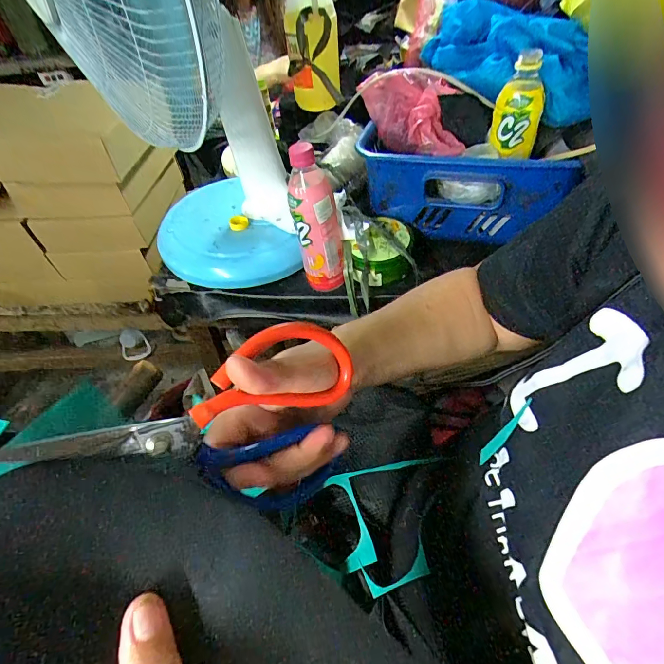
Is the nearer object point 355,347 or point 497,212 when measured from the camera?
point 355,347

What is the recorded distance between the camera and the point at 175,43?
33.3 centimetres

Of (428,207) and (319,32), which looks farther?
(319,32)

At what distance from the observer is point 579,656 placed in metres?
0.184

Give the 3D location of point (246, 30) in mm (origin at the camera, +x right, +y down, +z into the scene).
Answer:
(-261, -920, 1190)

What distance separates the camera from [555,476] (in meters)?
0.216

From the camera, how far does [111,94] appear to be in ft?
1.496

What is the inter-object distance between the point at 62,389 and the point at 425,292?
4.493 ft

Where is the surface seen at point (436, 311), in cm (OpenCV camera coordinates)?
(9.2, -1.8, 34.2)

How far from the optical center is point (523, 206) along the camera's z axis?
20.48 inches

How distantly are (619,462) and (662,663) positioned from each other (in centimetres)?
7.8

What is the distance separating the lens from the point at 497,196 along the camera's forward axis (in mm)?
519

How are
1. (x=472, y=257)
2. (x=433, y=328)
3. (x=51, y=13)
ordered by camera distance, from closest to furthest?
(x=433, y=328) → (x=51, y=13) → (x=472, y=257)

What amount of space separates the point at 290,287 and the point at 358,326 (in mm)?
335

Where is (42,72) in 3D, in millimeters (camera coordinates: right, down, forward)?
(-1336, -1197, 1801)

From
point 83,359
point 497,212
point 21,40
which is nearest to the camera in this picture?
point 497,212

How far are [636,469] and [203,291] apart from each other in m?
0.579

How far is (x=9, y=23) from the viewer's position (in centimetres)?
148.1

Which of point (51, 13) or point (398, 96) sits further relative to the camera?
point (398, 96)

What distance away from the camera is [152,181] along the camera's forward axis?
936 mm

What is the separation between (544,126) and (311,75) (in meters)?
0.427

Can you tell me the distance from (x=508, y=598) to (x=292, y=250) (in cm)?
50.3

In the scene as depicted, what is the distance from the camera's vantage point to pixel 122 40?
13.67 inches
